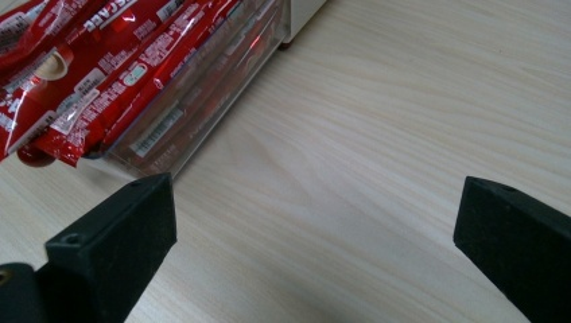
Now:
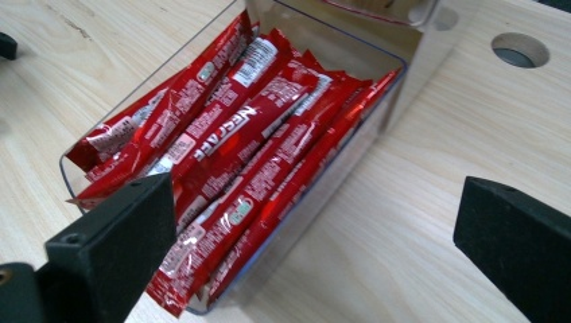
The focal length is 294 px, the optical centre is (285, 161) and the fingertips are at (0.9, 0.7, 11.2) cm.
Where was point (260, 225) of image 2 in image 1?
[153, 83]
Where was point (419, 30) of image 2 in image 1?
out of view
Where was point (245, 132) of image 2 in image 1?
[138, 10]
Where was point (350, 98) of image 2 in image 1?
out of view
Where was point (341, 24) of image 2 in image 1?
out of view
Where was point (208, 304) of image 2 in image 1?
[102, 151]
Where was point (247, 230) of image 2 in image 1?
[141, 90]
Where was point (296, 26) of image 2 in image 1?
out of view
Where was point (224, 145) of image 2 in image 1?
[116, 20]
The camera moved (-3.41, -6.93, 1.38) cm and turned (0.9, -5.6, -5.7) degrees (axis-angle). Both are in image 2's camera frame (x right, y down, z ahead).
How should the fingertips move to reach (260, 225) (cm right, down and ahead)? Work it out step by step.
In image 1: (153, 83)
Lens distortion: small
Corrected for the turn = (153, 83) rotated by (-0.9, 5.6, 5.7) degrees = (194, 80)
Parallax in y = 80 - 225 = -145 px
Pixels from centre = 80 - 161 = -81 px
Depth = (focal length * move down - pixels from centre * move ahead) / parallax = (294 * (-6.93) - (-81) * 1.38) / (-145) = (-2037.42 - (-111.78)) / (-145) = -1925.64 / (-145) = 13.3 cm
Right of the camera = (x - centre x) * depth / focal length = (260 - 285) * 13.3 / 294 = -1.1 cm
Down from the camera = (y - centre y) * depth / focal length = (225 - 161) * 13.3 / 294 = 2.9 cm
From the fingertips = (right, down, depth) - fingertips = (-1.1, 2.9, 13.3) - (0.9, 0.7, 11.2) = (-2.0, 2.2, 2.1) cm
Between the fingers? no
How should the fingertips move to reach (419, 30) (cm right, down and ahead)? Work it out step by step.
In image 1: out of view, so can't triangulate
Depth ~ 13.6 cm
Right of the camera = (x - centre x) * depth / focal length = (419 - 285) * 13.6 / 294 = 6.2 cm
Down from the camera = (y - centre y) * depth / focal length = (30 - 161) * 13.6 / 294 = -6.1 cm
From the fingertips = (right, down, depth) - fingertips = (6.2, -6.1, 13.6) - (0.9, 0.7, 11.2) = (5.3, -6.8, 2.4) cm
Between the fingers? no
